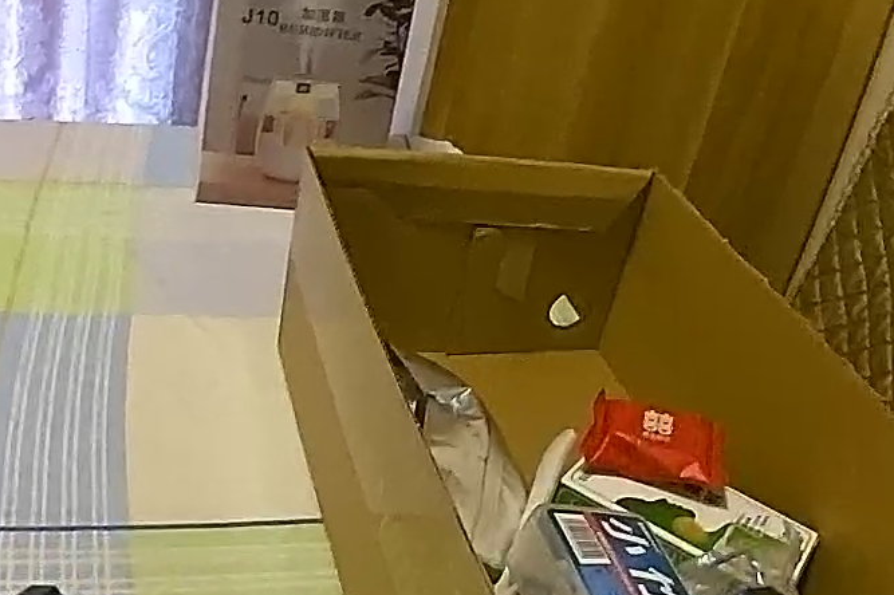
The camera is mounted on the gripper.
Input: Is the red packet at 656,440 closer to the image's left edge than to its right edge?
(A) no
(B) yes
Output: (A) no
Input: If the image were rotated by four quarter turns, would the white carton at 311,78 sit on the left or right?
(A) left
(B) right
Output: (A) left
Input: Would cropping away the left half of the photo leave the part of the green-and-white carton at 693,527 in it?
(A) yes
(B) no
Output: (A) yes
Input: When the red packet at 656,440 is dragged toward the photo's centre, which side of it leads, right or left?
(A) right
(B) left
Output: (B) left
